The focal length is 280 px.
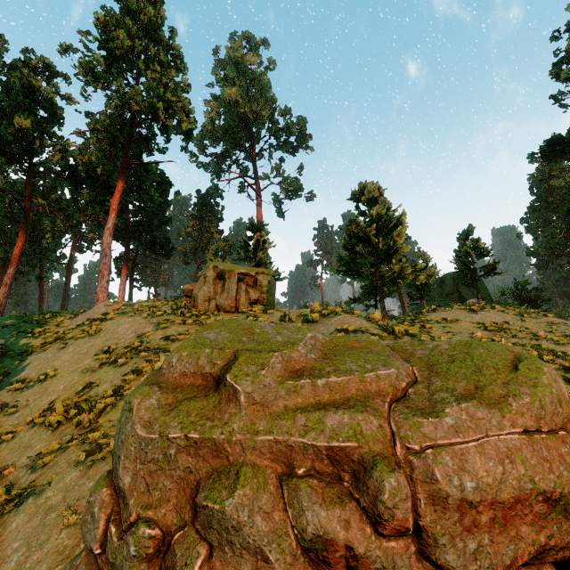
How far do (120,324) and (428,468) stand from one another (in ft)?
39.2

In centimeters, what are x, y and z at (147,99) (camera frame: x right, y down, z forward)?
(-1133, -1529, 2347)

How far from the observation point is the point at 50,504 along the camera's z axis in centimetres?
510

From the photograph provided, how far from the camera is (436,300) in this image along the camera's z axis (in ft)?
84.7

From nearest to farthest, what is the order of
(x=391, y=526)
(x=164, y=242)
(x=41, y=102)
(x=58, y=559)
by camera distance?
(x=391, y=526), (x=58, y=559), (x=41, y=102), (x=164, y=242)

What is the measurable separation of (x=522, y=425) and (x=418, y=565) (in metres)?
1.55

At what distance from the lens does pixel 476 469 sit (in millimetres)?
2393

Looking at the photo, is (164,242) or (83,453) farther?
(164,242)

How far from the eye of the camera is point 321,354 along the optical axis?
362 centimetres

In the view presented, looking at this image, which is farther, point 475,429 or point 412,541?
point 475,429

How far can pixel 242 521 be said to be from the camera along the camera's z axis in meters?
2.35

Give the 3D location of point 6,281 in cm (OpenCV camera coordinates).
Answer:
(-2452, -27, 2511)

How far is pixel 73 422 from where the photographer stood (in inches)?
276

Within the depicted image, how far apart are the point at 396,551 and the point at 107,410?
7080mm

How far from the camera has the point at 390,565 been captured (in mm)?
2254

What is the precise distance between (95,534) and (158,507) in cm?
74

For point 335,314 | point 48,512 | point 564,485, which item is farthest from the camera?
point 335,314

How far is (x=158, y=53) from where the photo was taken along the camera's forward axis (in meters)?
24.2

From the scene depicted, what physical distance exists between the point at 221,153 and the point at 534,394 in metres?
55.6

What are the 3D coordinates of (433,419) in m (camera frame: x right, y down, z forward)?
(1.37, 1.25, 2.63)

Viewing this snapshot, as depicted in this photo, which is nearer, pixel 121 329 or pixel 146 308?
pixel 121 329

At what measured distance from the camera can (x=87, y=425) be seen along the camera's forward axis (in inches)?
260

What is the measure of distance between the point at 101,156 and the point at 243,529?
3820 cm
